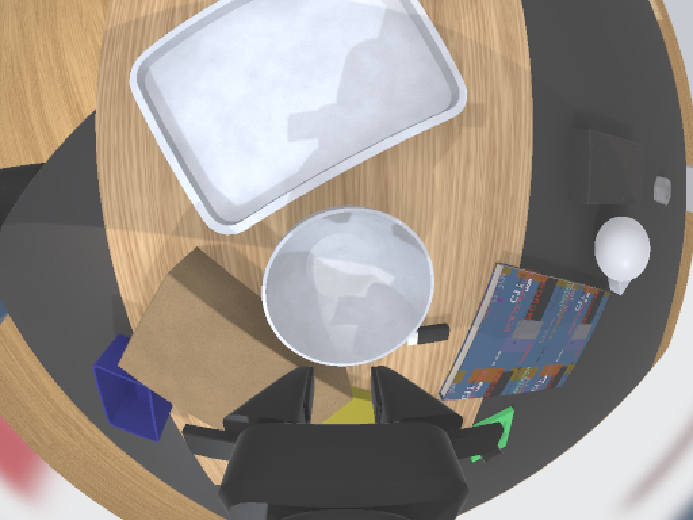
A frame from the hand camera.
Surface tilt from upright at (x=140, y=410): 0 deg
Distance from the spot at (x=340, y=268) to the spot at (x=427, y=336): 0.098 m
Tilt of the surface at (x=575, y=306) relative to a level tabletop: 0 deg
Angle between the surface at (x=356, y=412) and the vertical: 90 deg
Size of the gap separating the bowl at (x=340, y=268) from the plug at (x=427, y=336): 0.040 m
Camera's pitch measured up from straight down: 21 deg
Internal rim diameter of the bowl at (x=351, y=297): 0.100 m
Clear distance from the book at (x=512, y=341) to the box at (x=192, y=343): 0.118 m
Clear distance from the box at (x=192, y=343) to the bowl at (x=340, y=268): 0.007 m
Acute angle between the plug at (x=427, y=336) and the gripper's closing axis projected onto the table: 1 deg
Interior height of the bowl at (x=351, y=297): 0.050 m
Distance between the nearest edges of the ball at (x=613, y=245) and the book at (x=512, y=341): 0.026 m
